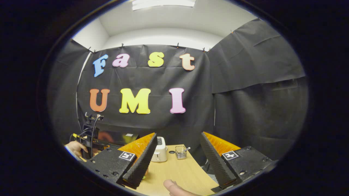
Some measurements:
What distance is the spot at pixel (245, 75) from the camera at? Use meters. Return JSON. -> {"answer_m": 0.498}
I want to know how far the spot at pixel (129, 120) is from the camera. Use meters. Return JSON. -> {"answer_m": 0.851}
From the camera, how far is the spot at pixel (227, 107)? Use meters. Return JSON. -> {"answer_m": 0.733}
